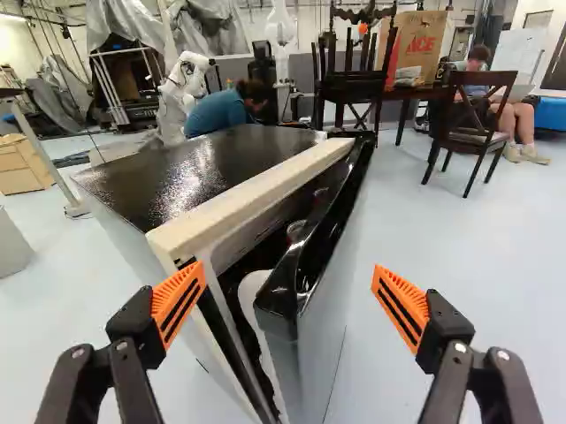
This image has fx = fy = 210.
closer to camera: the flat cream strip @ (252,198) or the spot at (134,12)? flat cream strip @ (252,198)
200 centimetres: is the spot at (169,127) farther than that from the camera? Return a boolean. True
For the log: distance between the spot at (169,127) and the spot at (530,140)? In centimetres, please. 433.8
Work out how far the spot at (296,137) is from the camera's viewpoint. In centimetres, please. 48.2
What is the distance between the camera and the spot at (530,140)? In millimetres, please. 2219
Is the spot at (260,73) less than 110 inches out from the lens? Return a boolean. True
